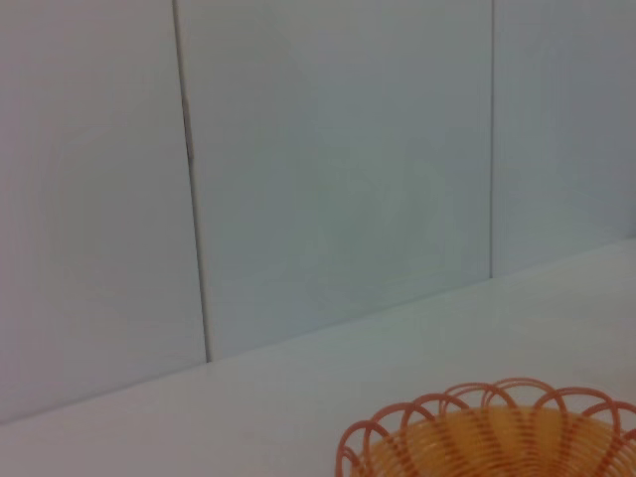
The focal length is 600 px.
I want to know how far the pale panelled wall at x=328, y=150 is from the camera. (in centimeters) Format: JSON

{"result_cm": 57.2}

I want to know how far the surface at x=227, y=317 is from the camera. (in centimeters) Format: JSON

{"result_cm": 54.1}

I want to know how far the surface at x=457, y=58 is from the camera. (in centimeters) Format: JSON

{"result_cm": 65.0}

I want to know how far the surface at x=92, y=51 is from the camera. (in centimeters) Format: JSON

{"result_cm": 43.4}

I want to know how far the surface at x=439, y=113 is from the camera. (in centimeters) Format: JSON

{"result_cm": 65.1}

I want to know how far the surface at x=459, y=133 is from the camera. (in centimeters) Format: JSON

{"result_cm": 67.5}

